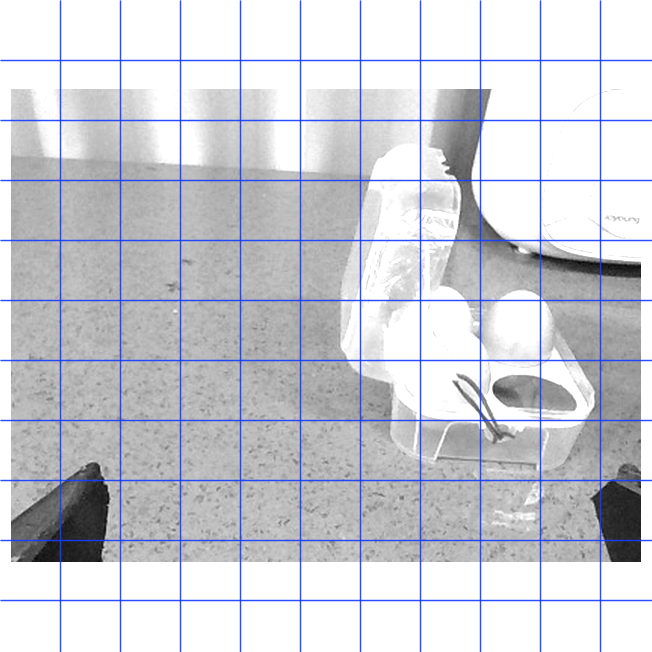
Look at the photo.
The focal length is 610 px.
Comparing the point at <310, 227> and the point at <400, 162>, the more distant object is the point at <310, 227>.
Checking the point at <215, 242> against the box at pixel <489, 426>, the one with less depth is the box at pixel <489, 426>.
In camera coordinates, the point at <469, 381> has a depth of 29.2 cm.
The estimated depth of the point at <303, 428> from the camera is 32.2 cm.
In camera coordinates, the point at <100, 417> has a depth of 31.7 cm.
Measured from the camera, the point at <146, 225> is 57.1 cm away.
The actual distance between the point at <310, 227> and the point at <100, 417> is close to 33.3 cm.
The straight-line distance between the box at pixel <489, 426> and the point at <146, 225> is 40.4 cm.
